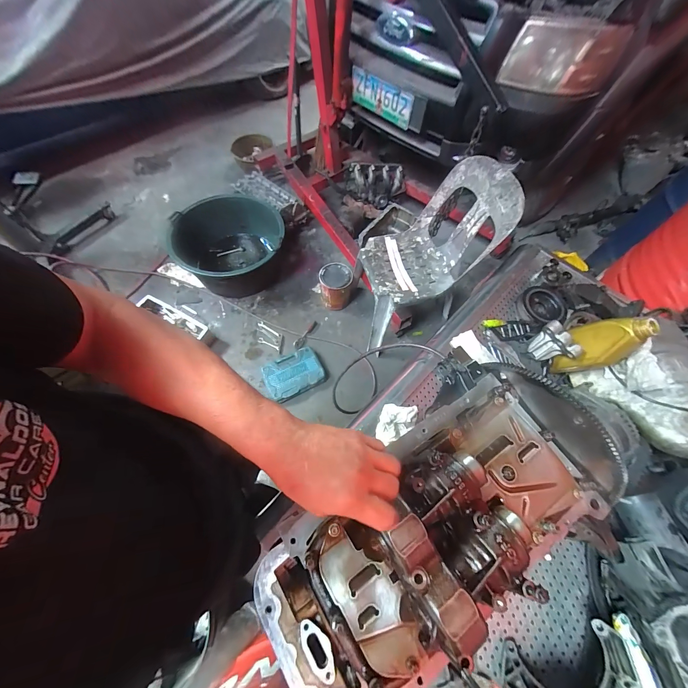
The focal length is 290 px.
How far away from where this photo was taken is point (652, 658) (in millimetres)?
527

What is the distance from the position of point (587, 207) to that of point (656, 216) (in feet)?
2.25

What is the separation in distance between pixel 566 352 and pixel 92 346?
905mm

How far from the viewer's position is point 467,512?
34.2 centimetres

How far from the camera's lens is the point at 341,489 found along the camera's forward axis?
25.3 cm

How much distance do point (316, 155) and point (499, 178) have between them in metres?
1.34

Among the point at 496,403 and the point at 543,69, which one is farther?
the point at 543,69

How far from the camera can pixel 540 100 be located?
1.10m

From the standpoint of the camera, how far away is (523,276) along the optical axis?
940mm

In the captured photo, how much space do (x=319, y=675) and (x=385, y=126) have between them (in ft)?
6.15

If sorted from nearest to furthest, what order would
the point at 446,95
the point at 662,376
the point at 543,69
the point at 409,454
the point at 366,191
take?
the point at 409,454, the point at 662,376, the point at 543,69, the point at 446,95, the point at 366,191

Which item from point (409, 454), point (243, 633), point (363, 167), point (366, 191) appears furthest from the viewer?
point (366, 191)

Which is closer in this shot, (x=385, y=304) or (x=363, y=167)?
(x=385, y=304)

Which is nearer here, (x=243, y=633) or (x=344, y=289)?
(x=243, y=633)

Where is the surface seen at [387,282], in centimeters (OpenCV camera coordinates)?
(18.5, -25.8, 122.8)

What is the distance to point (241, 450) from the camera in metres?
0.27

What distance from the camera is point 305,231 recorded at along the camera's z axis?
184.5 cm

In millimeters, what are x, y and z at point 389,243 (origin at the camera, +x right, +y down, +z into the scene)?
(212, -470, 1363)

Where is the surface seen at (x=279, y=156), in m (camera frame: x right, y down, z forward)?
(-0.458, -1.331, 2.072)

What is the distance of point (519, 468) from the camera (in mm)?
403

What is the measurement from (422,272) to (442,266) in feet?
0.30

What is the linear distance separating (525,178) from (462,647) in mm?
1676

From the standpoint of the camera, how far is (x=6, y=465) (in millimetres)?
170
